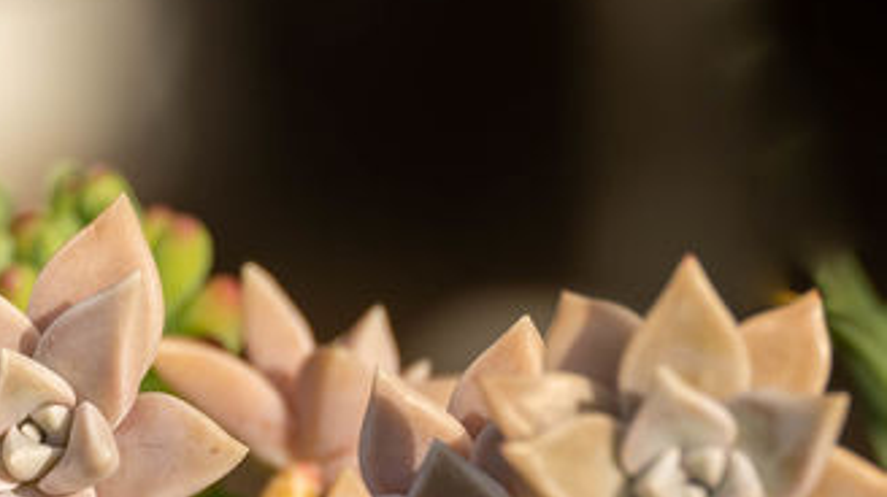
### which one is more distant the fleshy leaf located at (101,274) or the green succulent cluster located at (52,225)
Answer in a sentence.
The green succulent cluster is farther.

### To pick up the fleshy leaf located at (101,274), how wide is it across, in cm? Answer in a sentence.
It measures about 2.2 centimetres.

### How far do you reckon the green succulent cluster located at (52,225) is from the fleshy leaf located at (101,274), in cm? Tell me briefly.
~15.7 centimetres

